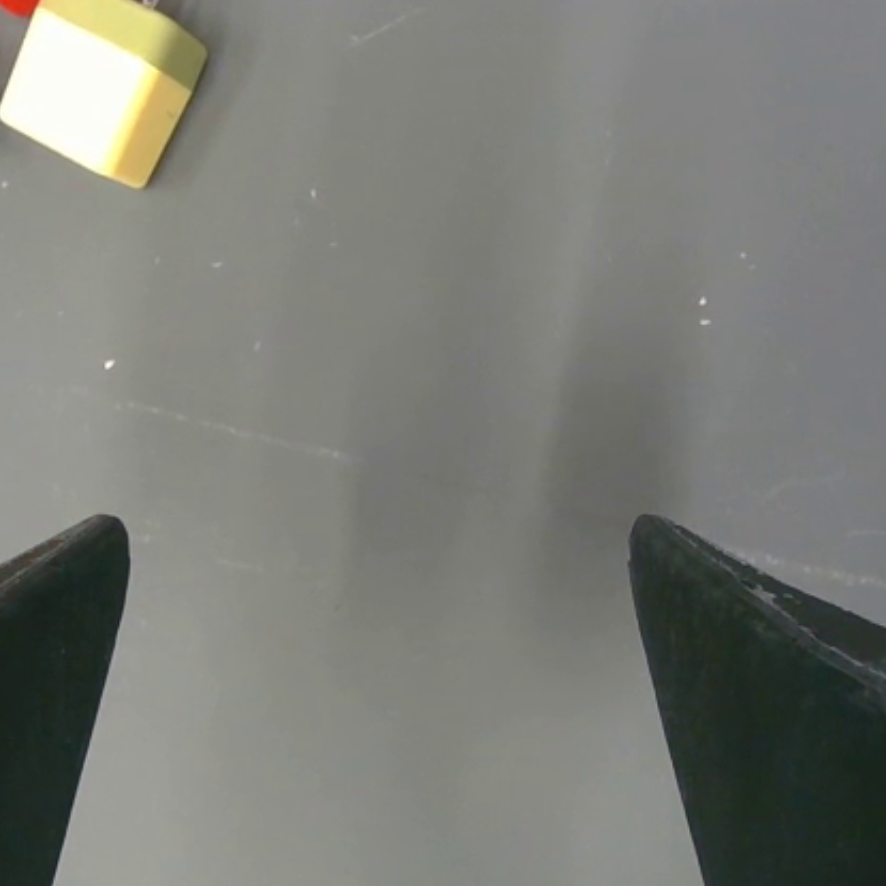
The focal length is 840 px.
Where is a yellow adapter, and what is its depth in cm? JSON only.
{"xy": [107, 71], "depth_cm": 22.1}
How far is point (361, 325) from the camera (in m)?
0.235
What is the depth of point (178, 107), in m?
0.237
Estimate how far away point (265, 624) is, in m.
0.244
